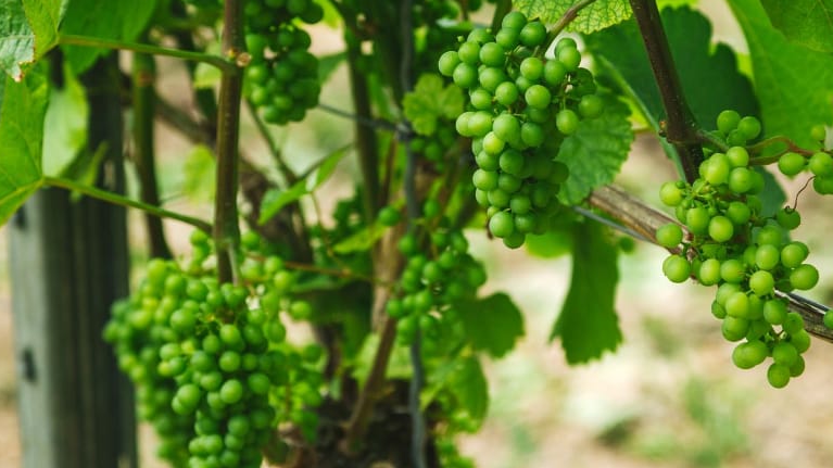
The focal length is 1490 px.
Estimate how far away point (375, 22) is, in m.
0.921
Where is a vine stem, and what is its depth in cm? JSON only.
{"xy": [230, 76], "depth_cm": 84.1}
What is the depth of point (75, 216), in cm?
117.8
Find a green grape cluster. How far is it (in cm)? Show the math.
Position in the image: (741, 253)
Endpoints: (718, 116), (782, 387)
Apparent size = √((782 − 718)² + (387 − 116)²) = 278 px
Physical size ≈ 12.7 cm
Depth = focal length × physical size / apparent size = 1490 × 12.7 / 278 = 68.1 cm
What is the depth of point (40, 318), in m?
1.184
